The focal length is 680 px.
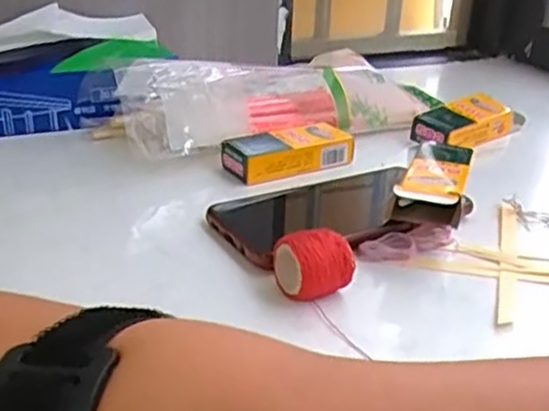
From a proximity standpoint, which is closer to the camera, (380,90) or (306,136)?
(306,136)

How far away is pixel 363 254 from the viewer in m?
0.399

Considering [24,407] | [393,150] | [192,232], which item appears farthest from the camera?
[393,150]

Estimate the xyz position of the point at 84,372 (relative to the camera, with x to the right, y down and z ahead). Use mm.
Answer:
(-50, 44, 178)

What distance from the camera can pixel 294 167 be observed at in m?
0.504

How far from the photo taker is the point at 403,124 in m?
0.597

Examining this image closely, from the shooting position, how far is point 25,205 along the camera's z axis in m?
0.559

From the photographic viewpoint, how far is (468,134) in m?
0.560

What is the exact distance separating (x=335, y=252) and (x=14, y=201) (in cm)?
32.4

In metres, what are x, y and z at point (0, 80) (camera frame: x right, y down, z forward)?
(-0.215, -0.099, 0.530)

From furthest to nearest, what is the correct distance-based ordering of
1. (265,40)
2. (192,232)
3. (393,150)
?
(265,40) → (393,150) → (192,232)

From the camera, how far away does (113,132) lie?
54.9 centimetres

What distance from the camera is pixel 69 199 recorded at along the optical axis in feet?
1.827

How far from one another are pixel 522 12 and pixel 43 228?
0.614 m

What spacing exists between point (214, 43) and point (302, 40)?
0.175 metres

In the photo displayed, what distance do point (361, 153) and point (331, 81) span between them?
6.6 cm

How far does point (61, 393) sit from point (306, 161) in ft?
1.147

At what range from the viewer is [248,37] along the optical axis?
71.7cm

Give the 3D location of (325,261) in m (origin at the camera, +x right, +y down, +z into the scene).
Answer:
(0.026, 0.028, 0.345)

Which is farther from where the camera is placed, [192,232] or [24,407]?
[192,232]

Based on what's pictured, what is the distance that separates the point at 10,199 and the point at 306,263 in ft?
1.039

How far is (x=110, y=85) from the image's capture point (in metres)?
0.554
